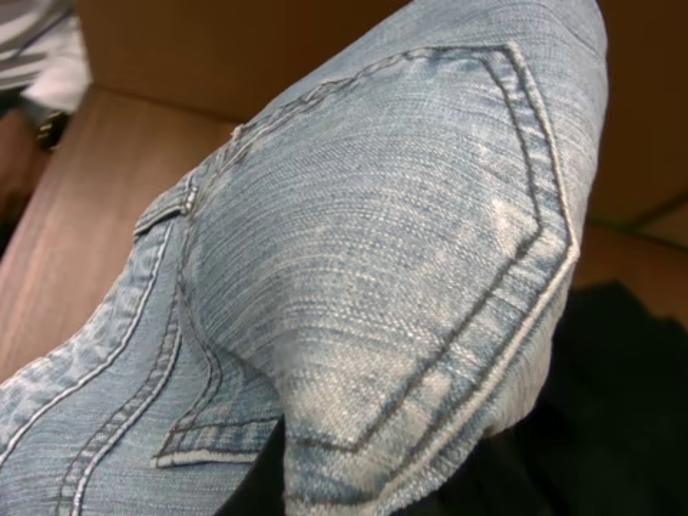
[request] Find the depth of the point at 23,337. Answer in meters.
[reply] 0.392 meters.
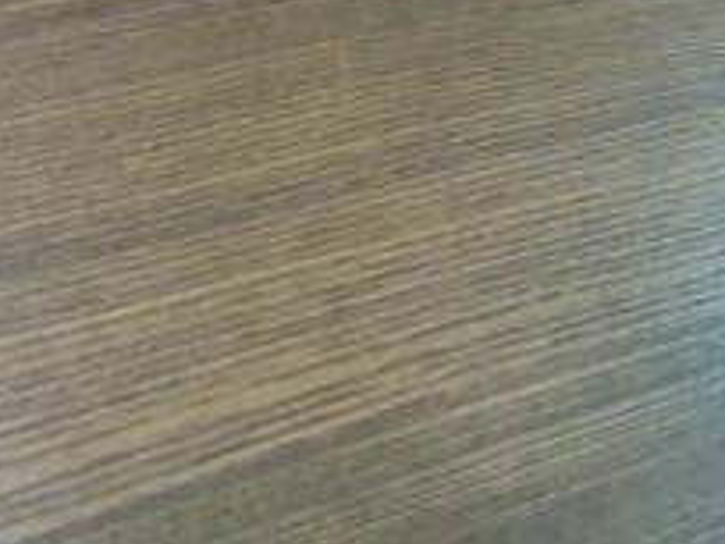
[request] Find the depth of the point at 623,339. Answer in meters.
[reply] 0.288 meters.
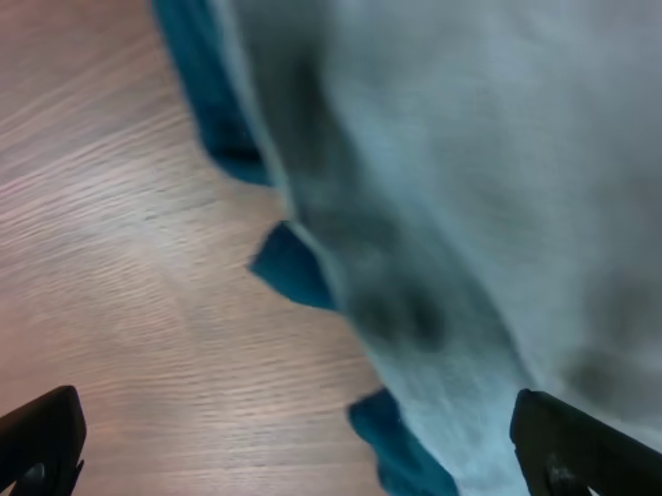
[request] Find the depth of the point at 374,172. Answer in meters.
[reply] 0.116 meters.
